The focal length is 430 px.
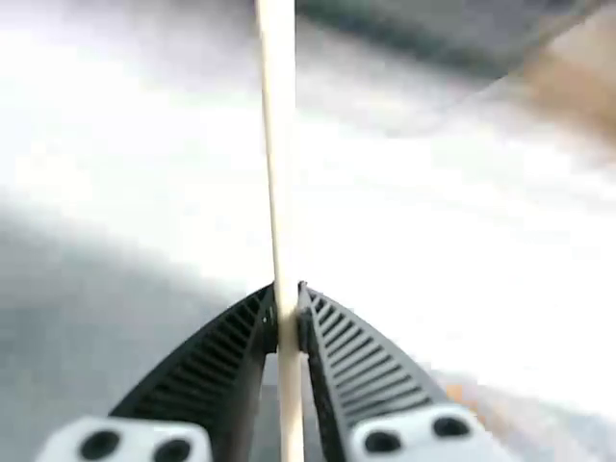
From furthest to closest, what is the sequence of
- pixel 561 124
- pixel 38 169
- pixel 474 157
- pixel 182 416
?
pixel 38 169
pixel 474 157
pixel 561 124
pixel 182 416

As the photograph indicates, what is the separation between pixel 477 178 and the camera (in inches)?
13.57

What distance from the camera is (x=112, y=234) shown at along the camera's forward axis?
372 millimetres

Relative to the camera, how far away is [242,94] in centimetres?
33.9

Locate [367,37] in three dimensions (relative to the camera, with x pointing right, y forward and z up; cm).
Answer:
(3.8, 28.7, 12.7)

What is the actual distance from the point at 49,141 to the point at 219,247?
16.9 cm

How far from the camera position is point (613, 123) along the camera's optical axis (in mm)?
290

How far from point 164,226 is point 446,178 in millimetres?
241

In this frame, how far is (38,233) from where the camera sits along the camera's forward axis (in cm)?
36.1

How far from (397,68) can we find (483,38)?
0.057m

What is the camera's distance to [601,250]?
369mm

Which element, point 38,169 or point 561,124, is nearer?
point 561,124

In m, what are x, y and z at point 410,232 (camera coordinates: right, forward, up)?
(0.094, 0.399, -0.002)

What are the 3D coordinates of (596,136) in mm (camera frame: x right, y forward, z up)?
(197, 298, 65)

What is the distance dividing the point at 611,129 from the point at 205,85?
0.956ft

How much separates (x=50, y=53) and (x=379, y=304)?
363 millimetres

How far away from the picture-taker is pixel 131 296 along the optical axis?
0.366 m

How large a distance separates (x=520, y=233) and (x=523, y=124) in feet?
0.352

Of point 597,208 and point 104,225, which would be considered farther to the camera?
point 104,225

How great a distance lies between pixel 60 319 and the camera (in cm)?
35.3

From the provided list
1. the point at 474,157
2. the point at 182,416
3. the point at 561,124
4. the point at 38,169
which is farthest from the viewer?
the point at 38,169

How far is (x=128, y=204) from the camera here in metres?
0.376

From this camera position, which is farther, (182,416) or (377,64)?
(377,64)
